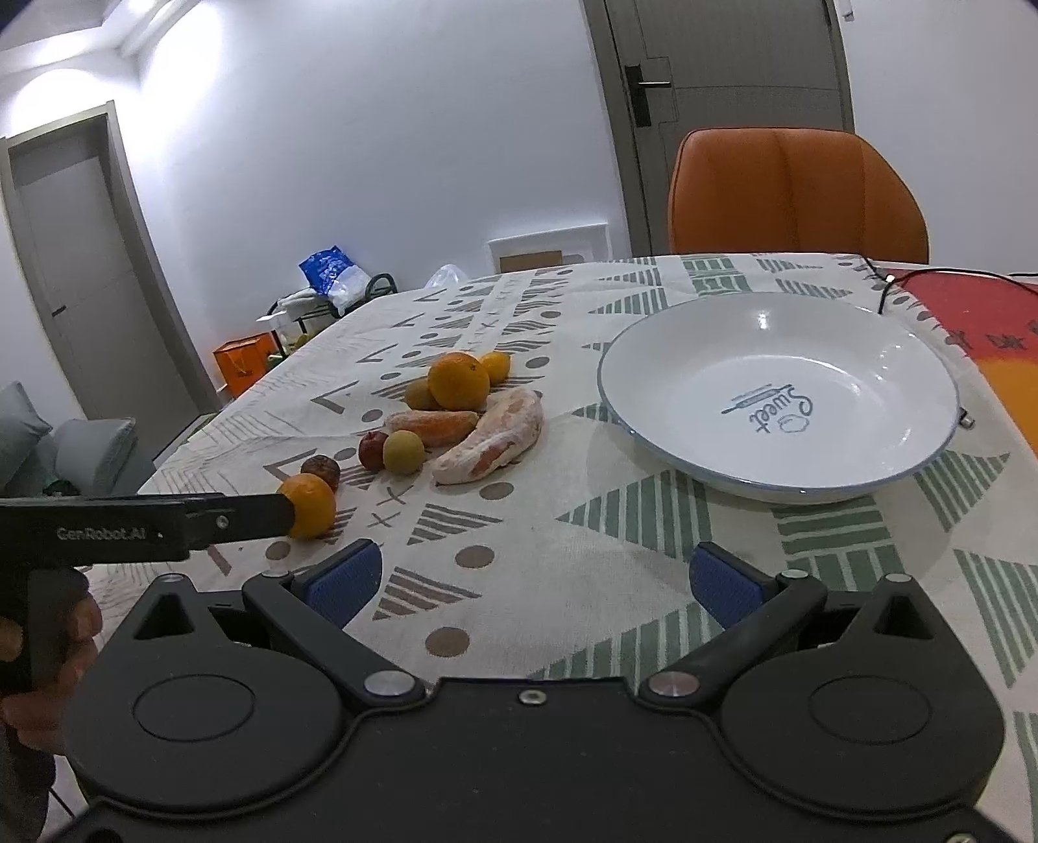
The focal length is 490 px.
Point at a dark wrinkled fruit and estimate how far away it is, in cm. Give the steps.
Position in the image: (369, 452)
Edges: (369, 470), (374, 431)
Span in the image = √((374 - 369)² + (470 - 431)²) = 39 px
Real span ≈ 2.5 cm
Depth = focal length · real span / span in the image = 490 · 2.5 / 39 = 31.4 cm
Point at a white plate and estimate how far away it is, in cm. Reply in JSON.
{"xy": [772, 396], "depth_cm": 26.8}
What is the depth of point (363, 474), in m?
0.301
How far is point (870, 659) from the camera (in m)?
0.052
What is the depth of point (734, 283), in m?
0.425
